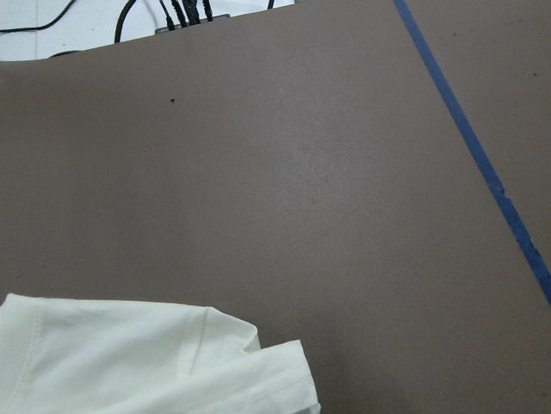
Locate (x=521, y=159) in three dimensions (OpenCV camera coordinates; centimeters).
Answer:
(17.9, -3.3, 29.0)

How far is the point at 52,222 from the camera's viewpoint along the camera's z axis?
28.8 cm

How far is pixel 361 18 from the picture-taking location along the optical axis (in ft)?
1.167

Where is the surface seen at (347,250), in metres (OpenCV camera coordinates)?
(0.048, 0.030, 0.269)

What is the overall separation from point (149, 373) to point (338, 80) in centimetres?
25.7

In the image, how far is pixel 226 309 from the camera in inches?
10.14

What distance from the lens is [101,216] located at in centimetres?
28.8

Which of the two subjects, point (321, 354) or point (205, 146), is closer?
point (321, 354)

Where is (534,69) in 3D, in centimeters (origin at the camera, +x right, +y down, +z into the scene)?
(21.0, -11.1, 32.4)

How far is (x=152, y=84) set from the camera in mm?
336

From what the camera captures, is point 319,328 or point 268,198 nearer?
point 319,328

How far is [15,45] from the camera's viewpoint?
0.513 m

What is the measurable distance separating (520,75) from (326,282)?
235mm

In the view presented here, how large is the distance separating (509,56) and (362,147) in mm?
155

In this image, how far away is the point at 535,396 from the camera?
0.228 meters

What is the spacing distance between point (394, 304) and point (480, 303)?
0.054 meters

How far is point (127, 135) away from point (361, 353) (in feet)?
0.771

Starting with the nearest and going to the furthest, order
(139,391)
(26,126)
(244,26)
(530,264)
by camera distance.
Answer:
(139,391) → (530,264) → (26,126) → (244,26)

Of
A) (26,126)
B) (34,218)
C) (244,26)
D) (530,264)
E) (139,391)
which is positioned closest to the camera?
(139,391)

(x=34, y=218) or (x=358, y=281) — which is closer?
(x=358, y=281)

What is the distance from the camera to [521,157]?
29.1cm

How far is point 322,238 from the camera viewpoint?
27.3 centimetres

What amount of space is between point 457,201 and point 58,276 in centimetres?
28.1
